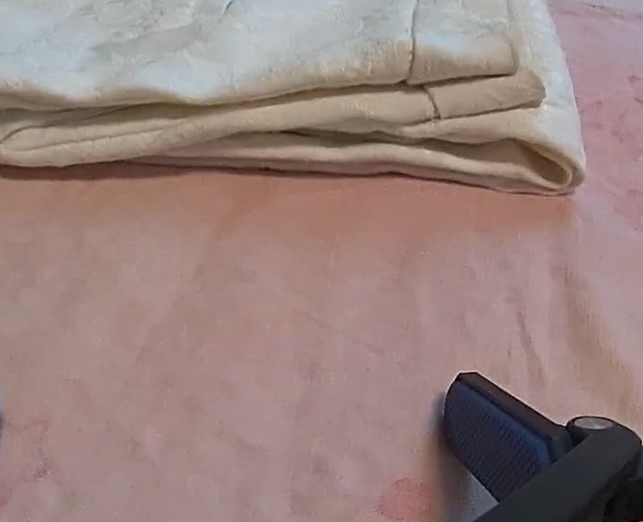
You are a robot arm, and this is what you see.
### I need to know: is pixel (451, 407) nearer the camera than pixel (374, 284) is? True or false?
true

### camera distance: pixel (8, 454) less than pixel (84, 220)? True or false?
true

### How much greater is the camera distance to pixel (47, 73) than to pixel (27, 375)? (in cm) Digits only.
3.6

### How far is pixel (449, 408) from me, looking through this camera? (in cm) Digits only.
13.9

